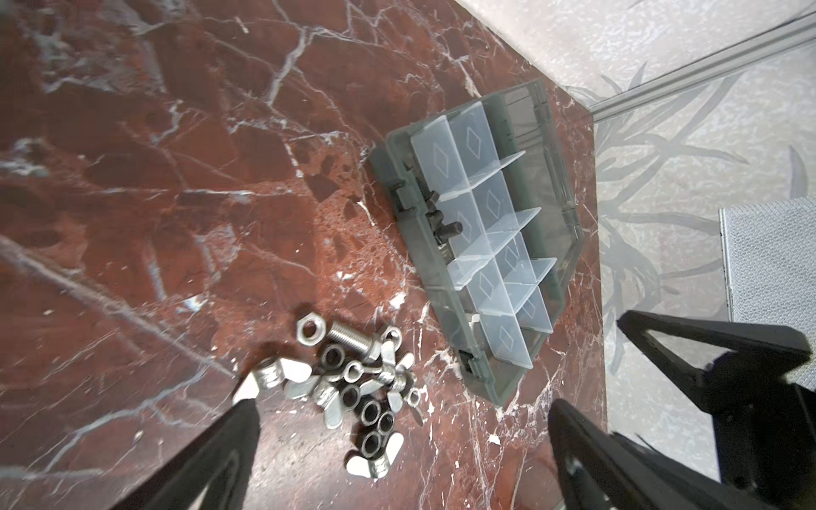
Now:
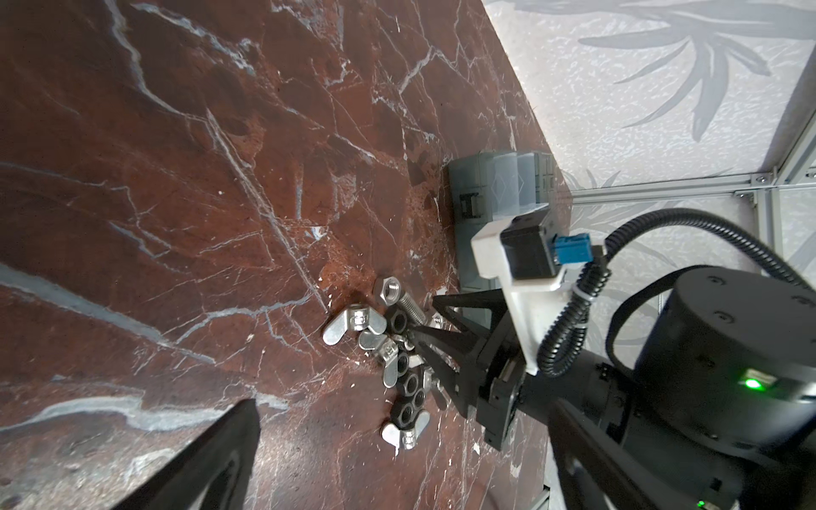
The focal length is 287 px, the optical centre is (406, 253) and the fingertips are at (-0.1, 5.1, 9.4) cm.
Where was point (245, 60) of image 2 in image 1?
[30, 163]
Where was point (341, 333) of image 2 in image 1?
[253, 395]
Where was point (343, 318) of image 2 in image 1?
[250, 380]
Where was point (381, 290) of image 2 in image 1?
[297, 333]
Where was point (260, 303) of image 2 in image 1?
[140, 399]
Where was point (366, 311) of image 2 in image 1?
[278, 364]
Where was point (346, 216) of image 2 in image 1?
[230, 271]
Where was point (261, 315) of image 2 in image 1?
[145, 410]
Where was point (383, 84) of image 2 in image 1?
[240, 105]
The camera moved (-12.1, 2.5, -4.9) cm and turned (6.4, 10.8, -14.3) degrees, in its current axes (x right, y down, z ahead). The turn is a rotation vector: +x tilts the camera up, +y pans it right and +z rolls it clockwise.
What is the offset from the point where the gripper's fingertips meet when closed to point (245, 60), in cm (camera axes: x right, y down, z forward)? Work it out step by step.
Same point in image 1: (30, 163)
Lens distortion: small
With the camera's turn undone = (30, 163) rotated by (-6.4, -10.8, 14.3) degrees = (-90, 54)
Parallax in x = -90 - 245 = -335 px
Pixels from centre = -90 - 406 = -496 px
Depth = (focal length * move right - pixels from centre * move ahead) / parallax = (287 * (-12.1) - (-496) * (-4.9)) / (-335) = (-3472.7 - 2430.4) / (-335) = -5903.1 / (-335) = 17.6 cm
Right of the camera: about -9.9 cm
Down from the camera: about -11.1 cm
Offset = (right, down, depth) - fingertips = (-9.9, -11.1, 17.6) - (-0.1, 5.1, 9.4) = (-9.8, -16.2, 8.2) cm
Would the fingertips close on that exact spot? no
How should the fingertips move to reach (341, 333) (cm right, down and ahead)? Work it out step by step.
Same point in image 1: (253, 395)
Lens distortion: small
With the camera's turn undone = (253, 395) rotated by (-6.4, -10.8, 14.3) degrees = (118, 402)
Parallax in x = 118 - 341 = -223 px
Pixels from centre = 118 - 406 = -288 px
Depth = (focal length * move right - pixels from centre * move ahead) / parallax = (287 * (-12.1) - (-288) * (-4.9)) / (-223) = (-3472.7 - 1411.2) / (-223) = -4883.9 / (-223) = 21.9 cm
Right of the camera: about -5.0 cm
Down from the camera: about 5.7 cm
Offset = (right, down, depth) - fingertips = (-5.0, 5.7, 21.9) - (-0.1, 5.1, 9.4) = (-4.9, 0.6, 12.5) cm
Would the fingertips close on that exact spot? no
